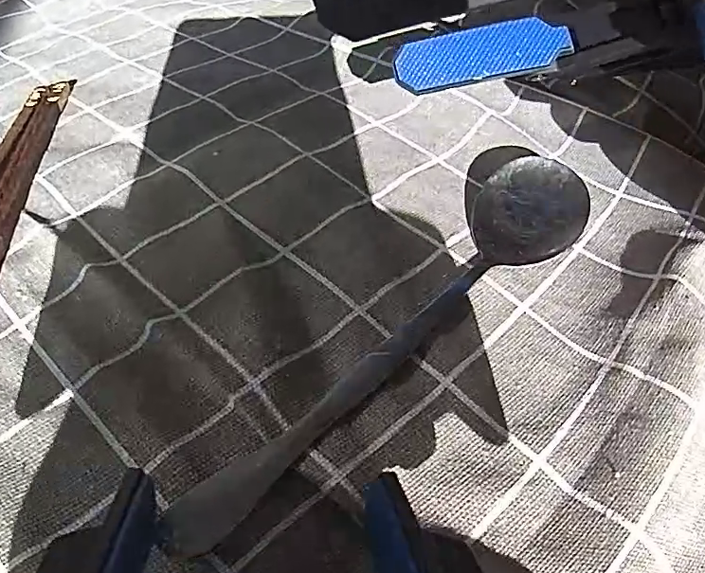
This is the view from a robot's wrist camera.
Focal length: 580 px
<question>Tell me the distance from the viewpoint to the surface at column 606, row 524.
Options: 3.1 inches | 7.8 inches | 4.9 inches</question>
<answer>4.9 inches</answer>
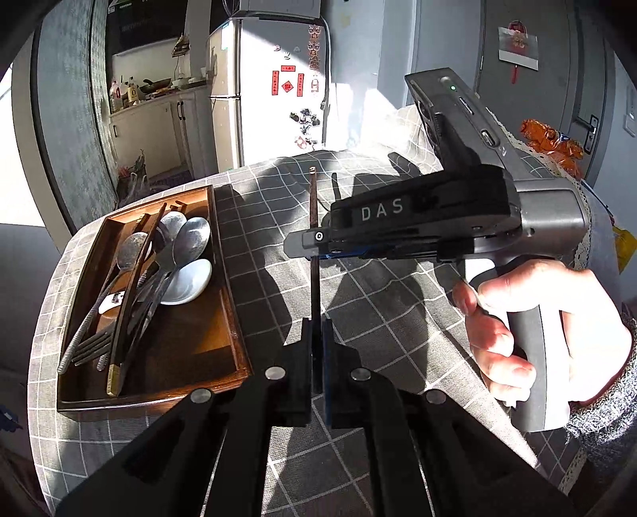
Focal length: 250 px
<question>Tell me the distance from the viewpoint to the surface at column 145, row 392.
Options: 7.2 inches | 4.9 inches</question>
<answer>4.9 inches</answer>
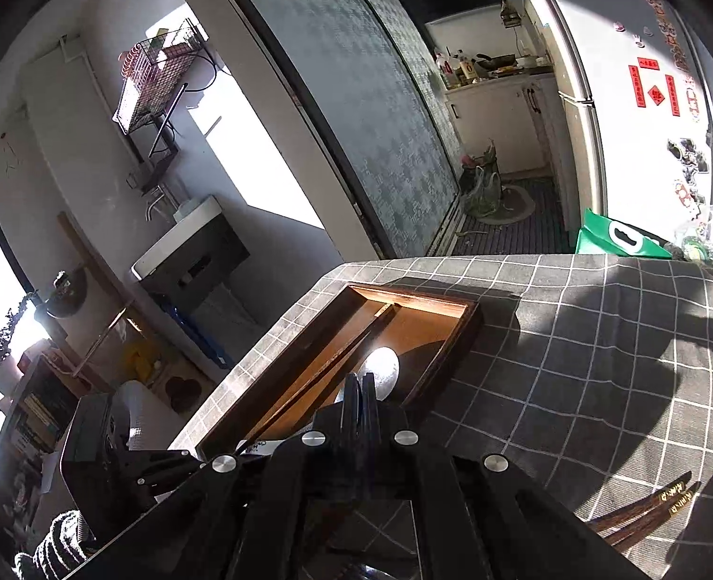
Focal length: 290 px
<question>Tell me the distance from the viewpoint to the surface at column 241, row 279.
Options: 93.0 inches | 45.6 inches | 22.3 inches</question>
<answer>45.6 inches</answer>
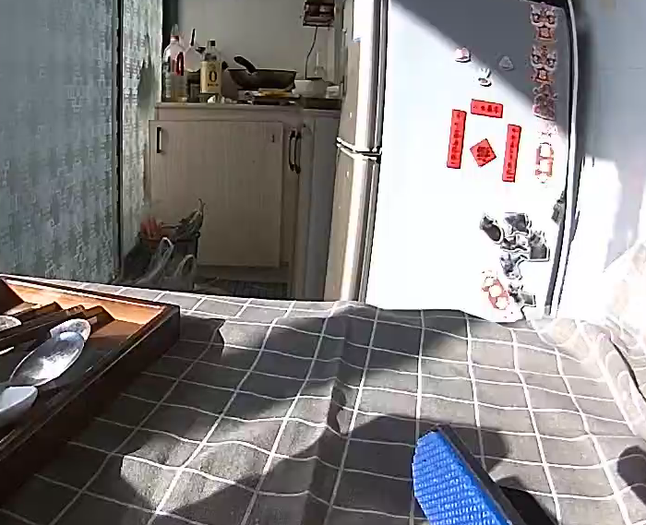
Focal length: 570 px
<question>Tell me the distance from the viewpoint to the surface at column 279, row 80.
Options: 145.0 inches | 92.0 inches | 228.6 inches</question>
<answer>92.0 inches</answer>
